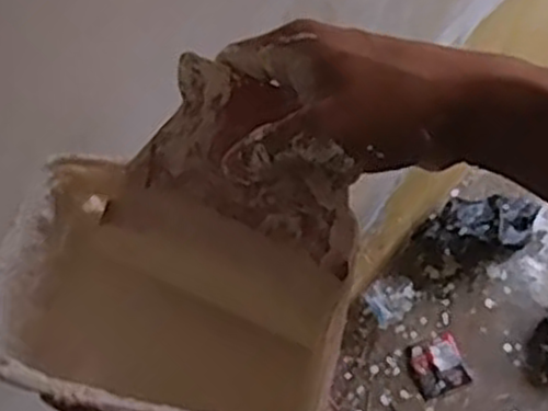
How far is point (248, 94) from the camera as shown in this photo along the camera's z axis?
392mm

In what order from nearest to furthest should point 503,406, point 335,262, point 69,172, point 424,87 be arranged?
1. point 424,87
2. point 335,262
3. point 69,172
4. point 503,406

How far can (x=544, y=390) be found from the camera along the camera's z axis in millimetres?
1336

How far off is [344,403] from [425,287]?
0.246 m

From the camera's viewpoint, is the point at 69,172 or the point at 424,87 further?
the point at 69,172

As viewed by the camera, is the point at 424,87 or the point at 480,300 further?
the point at 480,300

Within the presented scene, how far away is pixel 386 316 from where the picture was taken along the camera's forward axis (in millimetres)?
1416

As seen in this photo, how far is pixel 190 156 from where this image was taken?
1.314 feet

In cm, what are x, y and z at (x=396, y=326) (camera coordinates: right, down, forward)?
(21.1, 20.8, 141.0)

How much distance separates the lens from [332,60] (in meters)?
0.355

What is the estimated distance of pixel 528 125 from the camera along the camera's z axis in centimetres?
34.6

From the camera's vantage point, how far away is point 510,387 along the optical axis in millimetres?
1350

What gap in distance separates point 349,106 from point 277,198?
0.209 ft

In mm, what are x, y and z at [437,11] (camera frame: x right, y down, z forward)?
(180, -214, 886)

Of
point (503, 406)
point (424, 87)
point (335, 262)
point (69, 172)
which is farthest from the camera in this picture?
point (503, 406)

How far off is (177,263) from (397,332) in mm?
1057

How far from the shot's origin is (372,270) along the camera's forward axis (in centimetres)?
142.8

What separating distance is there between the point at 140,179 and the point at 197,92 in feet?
0.171

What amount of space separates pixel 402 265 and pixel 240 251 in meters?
1.068

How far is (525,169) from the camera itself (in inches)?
14.25

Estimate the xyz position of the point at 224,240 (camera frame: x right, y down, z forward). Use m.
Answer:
(-0.024, 0.017, 0.398)

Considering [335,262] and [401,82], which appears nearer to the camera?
[401,82]

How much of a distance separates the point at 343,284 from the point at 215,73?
4.68 inches
